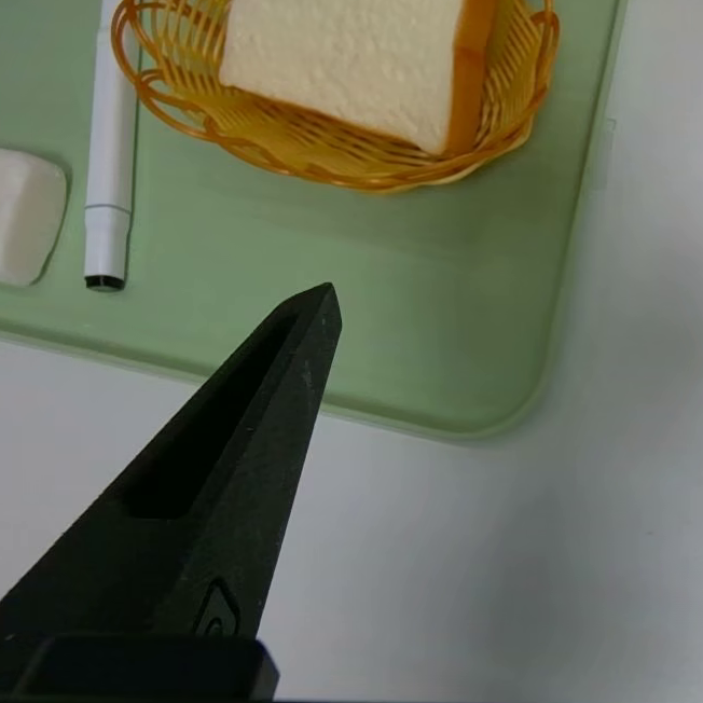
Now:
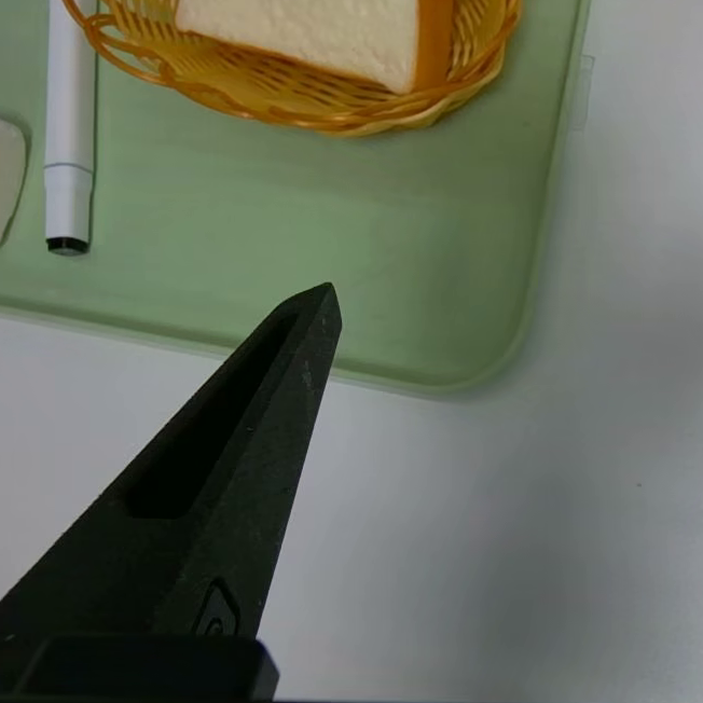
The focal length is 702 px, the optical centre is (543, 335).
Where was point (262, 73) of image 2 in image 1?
[299, 127]
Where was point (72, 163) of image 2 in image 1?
[112, 204]
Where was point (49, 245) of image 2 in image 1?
[87, 282]
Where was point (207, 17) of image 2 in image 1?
[249, 75]
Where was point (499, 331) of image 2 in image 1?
[519, 381]
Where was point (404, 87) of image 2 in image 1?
[437, 149]
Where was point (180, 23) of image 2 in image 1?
[223, 78]
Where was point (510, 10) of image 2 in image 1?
[540, 82]
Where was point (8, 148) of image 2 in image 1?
[50, 188]
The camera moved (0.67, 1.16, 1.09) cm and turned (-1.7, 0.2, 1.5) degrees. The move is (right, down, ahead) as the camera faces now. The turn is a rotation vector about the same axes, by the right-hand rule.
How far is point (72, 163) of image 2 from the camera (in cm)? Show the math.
Same point in image 1: (112, 204)
Lens distortion: small
Corrected for the turn = (112, 204) rotated by (1.7, -0.2, -1.5) degrees = (103, 193)
Disparity in x = 103 - 72 = 31 px
Pixels from centre = 103 - 543 = -440 px
Depth = (focal length * move right - pixels from centre * move ahead) / disparity = (702 * 0.67 - (-440) * 1.09) / 31 = (470.34 - (-479.6)) / 31 = 949.94 / 31 = 30.6 cm
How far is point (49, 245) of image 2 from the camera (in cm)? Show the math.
Same point in image 1: (87, 282)
Lens distortion: small
Corrected for the turn = (87, 282) rotated by (1.7, -0.2, -1.5) degrees = (81, 273)
Disparity in x = 81 - 49 = 32 px
Pixels from centre = 81 - 543 = -462 px
Depth = (focal length * move right - pixels from centre * move ahead) / disparity = (702 * 0.67 - (-462) * 1.09) / 32 = (470.34 - (-503.58)) / 32 = 973.92 / 32 = 30.4 cm
